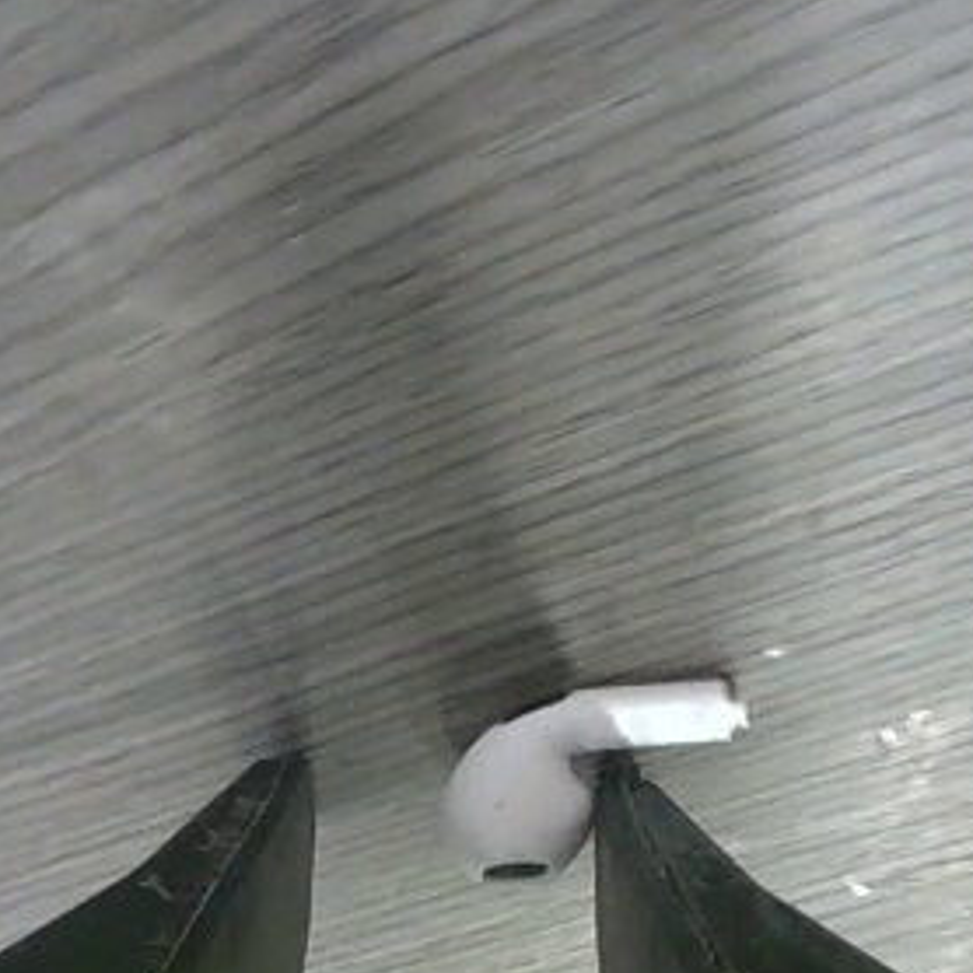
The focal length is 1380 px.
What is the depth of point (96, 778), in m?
0.152
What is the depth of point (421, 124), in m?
0.111
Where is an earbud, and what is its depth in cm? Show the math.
Position in the image: (516, 803)
Endpoints: (459, 850), (675, 683)
Size in the image = √((675 − 459)² + (850 − 683)²) = 273 px
Physical size ≈ 3.1 cm
Depth = focal length × physical size / size in the image = 1380 × 3.1 / 273 = 15.7 cm
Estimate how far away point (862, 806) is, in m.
0.150
